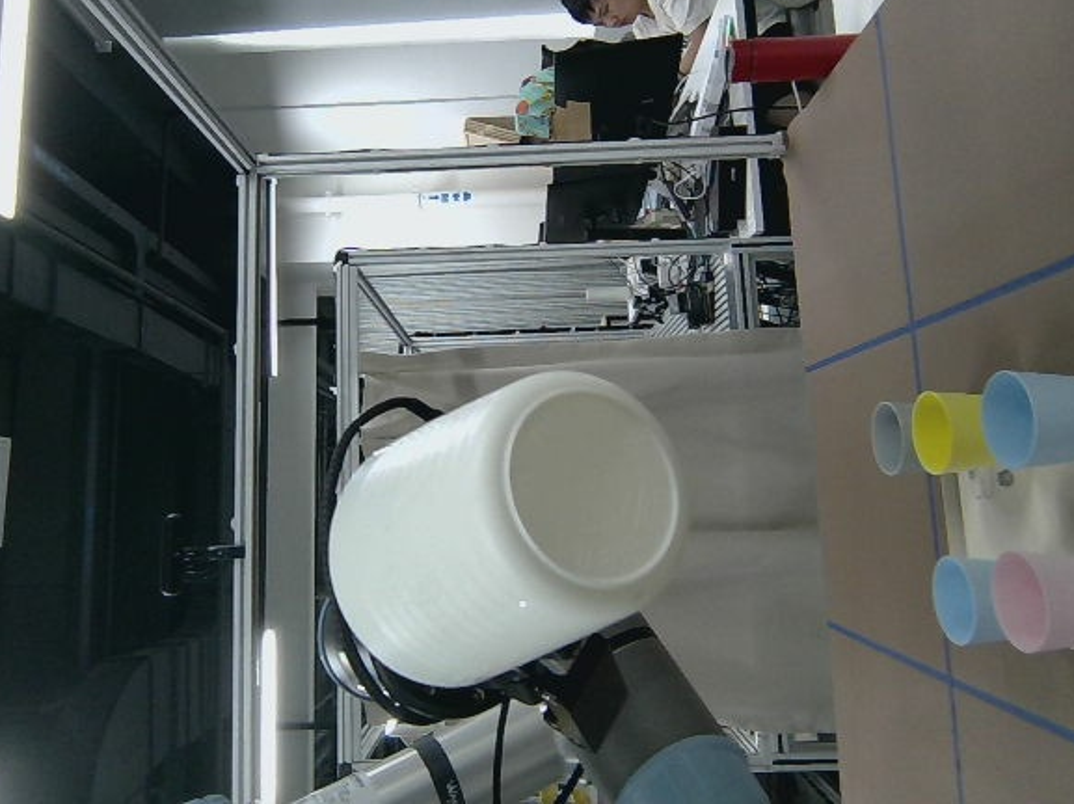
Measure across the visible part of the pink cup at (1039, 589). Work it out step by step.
Actual size ≈ 7.1 cm
Edges: (1039, 553), (1039, 650)
Apparent size = 650 − 553 = 97 px
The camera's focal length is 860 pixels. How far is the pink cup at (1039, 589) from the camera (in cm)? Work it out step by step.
Depth = focal length × actual size ÷ apparent size = 860 × 7.1 ÷ 97 = 62.9 cm
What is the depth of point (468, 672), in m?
0.272
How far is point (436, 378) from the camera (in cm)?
201.3
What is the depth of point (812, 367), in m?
1.376
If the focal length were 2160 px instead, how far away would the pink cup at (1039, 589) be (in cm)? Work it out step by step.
Depth = focal length × actual size ÷ apparent size = 2160 × 7.1 ÷ 97 = 158.1 cm
